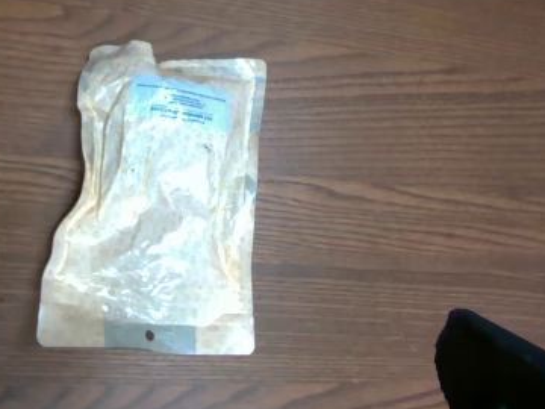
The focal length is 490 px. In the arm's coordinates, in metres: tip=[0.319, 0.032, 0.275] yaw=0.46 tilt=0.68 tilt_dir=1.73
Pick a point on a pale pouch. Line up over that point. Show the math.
Pale pouch: pixel (146, 288)
Spot straight below the gripper: (114, 270)
Error right in the image: about 0.023 m
Error up in the image: about -0.012 m
Image right, in the arm's axes = (cos(yaw), sin(yaw)) = (cos(0.46), sin(0.46)) = (0.896, 0.444)
Image up, in the arm's axes = (-sin(yaw), cos(yaw)) = (-0.444, 0.896)
Move = error right * image right + error up * image up = 0.023 * (0.896, 0.444) + (-0.012) * (-0.444, 0.896) = (0.026, -0.001) m
Goal = tip + move = (0.319, 0.032) + (0.026, -0.001) = (0.345, 0.031) m
Length of the move = sqrt(0.026^2 + (-0.001)^2) = 0.026 m
Lined up before the move (within 0.02 m)? 0.026 >= 0.02, so no
